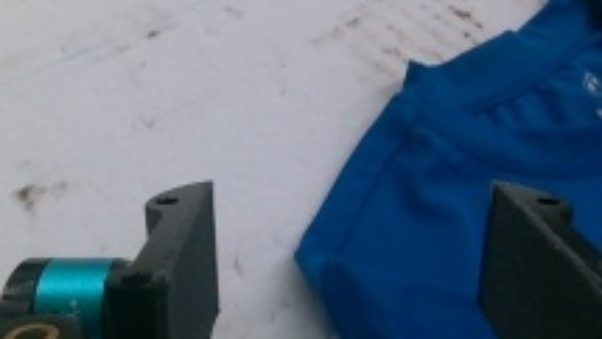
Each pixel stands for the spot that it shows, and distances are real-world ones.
Straight-line distance, point [214, 166] to point [443, 127]: 7 cm.
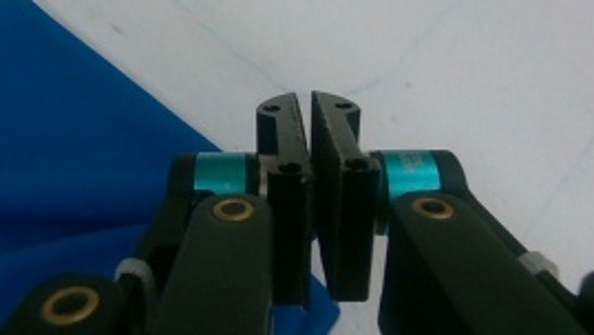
Straight-line distance, point [82, 181] to point [440, 128]: 13 cm.
